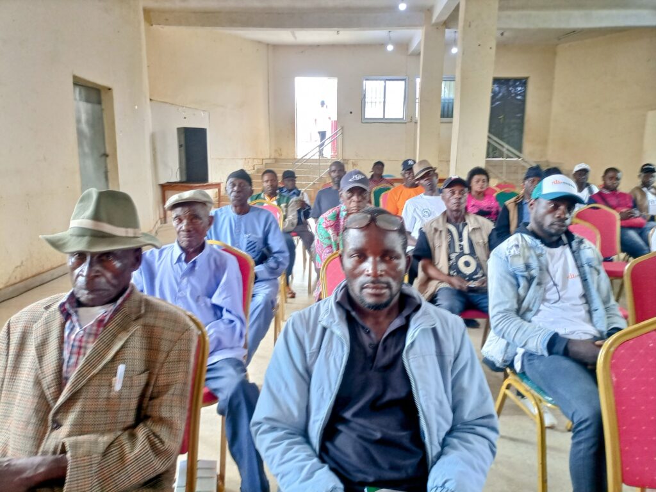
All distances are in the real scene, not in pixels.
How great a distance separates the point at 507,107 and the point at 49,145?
11.5 meters

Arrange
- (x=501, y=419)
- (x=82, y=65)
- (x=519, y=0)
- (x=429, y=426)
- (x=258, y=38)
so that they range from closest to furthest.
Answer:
(x=429, y=426) < (x=501, y=419) < (x=82, y=65) < (x=519, y=0) < (x=258, y=38)

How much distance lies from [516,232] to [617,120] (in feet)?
35.3

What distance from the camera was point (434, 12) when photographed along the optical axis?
27.2 ft

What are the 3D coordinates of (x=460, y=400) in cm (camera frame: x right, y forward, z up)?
(36, 121, -42)

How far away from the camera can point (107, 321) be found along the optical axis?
1.19 meters

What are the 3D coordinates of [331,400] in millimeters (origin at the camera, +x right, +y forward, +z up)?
(9, 1184, -410)

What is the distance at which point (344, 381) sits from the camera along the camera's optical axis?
122 cm

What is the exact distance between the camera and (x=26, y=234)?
462 centimetres

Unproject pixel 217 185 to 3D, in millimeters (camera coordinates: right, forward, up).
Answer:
(-2273, 9195, 1245)

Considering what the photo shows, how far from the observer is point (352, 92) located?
43.0 ft

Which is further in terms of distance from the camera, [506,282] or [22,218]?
[22,218]

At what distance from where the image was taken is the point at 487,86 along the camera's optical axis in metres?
6.15

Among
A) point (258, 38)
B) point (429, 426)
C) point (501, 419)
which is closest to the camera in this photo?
point (429, 426)

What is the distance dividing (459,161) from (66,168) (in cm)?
506

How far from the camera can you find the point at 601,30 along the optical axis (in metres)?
10.4

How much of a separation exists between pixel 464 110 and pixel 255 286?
14.7 feet

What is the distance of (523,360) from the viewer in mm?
1875

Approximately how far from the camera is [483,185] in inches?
161

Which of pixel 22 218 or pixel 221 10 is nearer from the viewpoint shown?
pixel 22 218

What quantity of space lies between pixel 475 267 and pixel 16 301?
417 cm

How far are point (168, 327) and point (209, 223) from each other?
1.09 meters

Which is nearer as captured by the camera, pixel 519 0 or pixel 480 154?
pixel 480 154
